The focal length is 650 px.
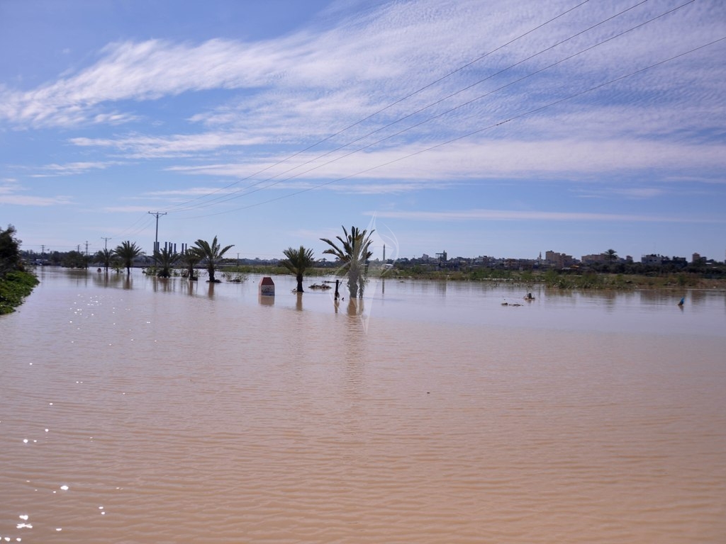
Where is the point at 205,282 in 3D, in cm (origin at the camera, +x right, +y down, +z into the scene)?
(-1226, 81, 5070)

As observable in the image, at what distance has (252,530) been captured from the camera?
4575mm

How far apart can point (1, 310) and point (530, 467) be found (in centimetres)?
1756

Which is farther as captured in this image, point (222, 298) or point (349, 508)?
point (222, 298)

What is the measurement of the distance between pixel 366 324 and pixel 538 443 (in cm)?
1247

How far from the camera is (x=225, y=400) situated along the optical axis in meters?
8.49

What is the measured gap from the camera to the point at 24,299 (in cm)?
2558

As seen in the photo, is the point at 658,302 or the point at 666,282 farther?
the point at 666,282

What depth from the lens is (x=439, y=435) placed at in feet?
23.7

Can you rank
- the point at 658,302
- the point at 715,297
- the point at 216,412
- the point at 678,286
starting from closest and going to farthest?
the point at 216,412 < the point at 658,302 < the point at 715,297 < the point at 678,286

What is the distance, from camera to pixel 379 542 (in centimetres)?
451

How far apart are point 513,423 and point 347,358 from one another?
5.11 m

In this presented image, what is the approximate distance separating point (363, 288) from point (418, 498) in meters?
27.2

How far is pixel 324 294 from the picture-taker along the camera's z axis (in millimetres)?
38127

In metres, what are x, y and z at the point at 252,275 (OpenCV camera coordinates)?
(-13.25, 0.39, 77.95)

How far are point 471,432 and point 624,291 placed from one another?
48697 millimetres

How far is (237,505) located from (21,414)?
3748 millimetres

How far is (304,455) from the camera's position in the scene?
20.8ft

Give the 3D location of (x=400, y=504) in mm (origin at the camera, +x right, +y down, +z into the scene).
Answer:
(295, 1845, 5163)

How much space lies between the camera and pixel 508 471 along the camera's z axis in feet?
19.9

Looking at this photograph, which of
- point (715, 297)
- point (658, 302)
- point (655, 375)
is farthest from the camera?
point (715, 297)

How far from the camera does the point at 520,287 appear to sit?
56.3 meters
